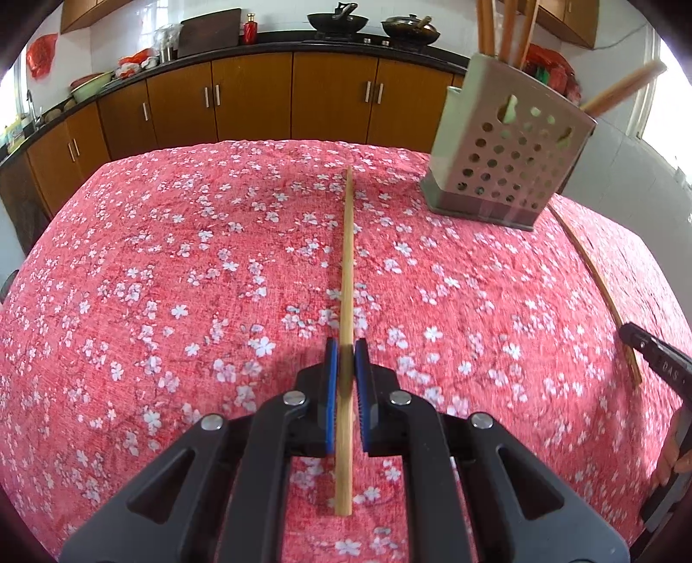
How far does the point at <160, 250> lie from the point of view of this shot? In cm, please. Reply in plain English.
I'd estimate 16 cm.

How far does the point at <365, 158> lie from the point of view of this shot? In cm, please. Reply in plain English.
I'd estimate 26 cm.

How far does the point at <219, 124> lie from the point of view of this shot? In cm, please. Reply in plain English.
I'd estimate 103 cm.

